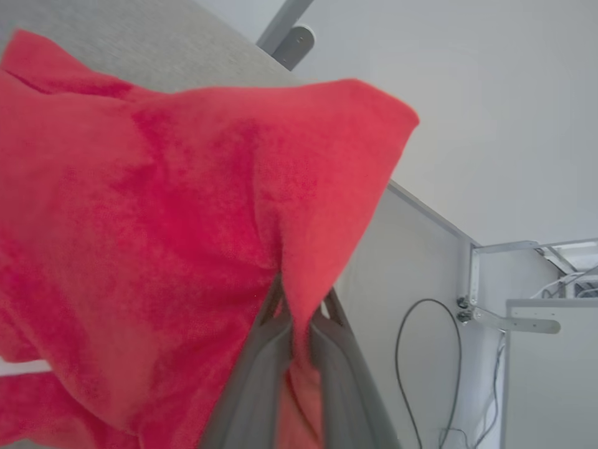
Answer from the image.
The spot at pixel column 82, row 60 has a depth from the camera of 19.7 cm.
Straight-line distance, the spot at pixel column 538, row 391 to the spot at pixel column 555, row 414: 6.2 cm.
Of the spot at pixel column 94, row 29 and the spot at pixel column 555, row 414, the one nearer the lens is the spot at pixel column 94, row 29.
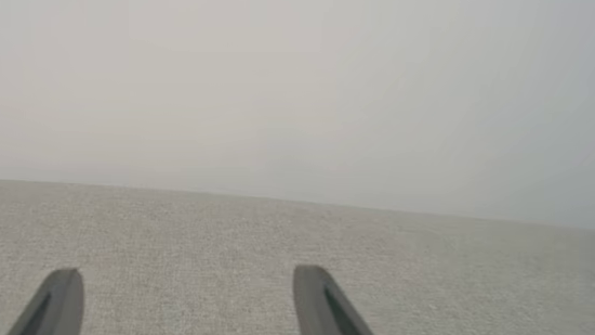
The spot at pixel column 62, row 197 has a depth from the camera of 44.1 cm.
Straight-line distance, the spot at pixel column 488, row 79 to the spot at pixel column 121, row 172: 46.5 cm.
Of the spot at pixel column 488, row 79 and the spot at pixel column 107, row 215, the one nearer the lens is the spot at pixel column 107, row 215.
